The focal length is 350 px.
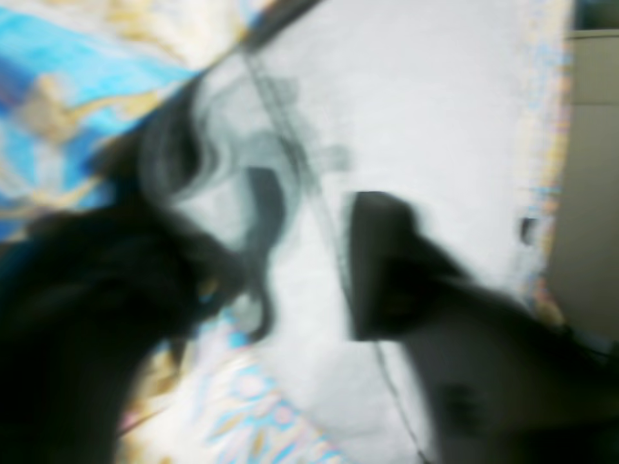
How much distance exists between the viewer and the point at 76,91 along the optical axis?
0.238 ft

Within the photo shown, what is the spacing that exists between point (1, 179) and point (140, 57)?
40 mm

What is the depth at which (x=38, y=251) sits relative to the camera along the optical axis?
6.7cm

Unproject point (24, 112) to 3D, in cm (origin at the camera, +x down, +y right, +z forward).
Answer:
(-2.4, -5.8, 6.7)

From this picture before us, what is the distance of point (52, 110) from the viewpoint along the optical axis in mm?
71

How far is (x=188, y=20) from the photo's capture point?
8.5cm

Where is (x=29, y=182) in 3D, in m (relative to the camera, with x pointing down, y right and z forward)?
(-0.011, -0.060, 0.071)

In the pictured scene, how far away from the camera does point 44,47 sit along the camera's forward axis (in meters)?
0.07

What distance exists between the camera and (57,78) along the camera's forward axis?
0.07 meters

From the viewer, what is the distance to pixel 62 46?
68mm

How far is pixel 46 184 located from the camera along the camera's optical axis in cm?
7.3

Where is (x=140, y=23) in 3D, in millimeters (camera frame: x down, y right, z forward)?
(-47, -38, 77)

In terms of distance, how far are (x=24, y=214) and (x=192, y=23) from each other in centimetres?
6.0

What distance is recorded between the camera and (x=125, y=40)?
3.00 inches
